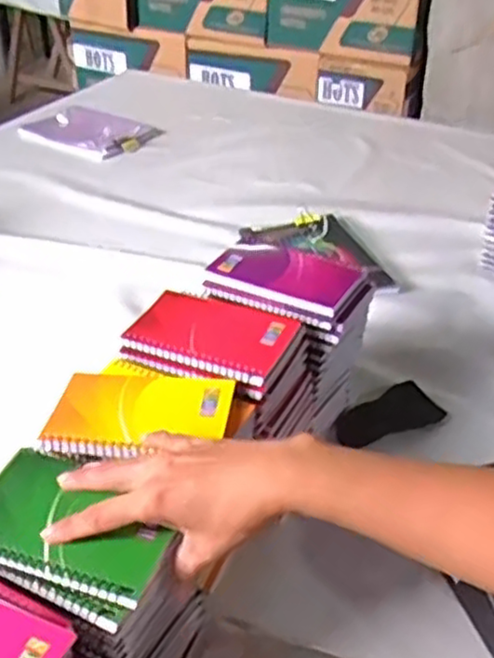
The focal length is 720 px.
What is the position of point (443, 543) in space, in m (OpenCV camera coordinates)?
(0.102, 0.112, 0.369)

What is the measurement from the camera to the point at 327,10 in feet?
6.01

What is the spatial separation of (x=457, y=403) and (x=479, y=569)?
0.42 metres

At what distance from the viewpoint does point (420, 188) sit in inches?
50.61

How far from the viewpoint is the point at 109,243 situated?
1.07 m

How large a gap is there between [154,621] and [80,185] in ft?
2.75

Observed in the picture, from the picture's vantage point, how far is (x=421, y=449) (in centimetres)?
71.1

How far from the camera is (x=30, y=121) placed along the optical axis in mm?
1334

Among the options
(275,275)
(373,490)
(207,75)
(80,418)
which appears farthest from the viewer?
(207,75)

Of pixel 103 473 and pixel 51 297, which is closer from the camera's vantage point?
pixel 103 473

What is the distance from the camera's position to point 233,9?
1.94 metres

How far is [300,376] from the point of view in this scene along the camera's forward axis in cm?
61.6

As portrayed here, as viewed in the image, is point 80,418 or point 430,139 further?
point 430,139

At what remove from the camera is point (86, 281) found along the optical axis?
95.6cm

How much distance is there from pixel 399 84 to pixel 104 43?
0.88 meters

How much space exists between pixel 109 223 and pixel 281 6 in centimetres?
106.9

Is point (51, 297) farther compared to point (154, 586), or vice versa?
point (51, 297)

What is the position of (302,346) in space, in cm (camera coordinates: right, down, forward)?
(4.8, 1.6, 62.0)

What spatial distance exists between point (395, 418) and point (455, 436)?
0.06 meters

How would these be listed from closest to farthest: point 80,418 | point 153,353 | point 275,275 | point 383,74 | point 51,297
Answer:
point 80,418 → point 153,353 → point 275,275 → point 51,297 → point 383,74

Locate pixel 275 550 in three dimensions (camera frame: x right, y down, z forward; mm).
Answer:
(26, 200, 642)

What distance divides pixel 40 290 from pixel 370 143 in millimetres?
683

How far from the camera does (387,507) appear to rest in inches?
14.91
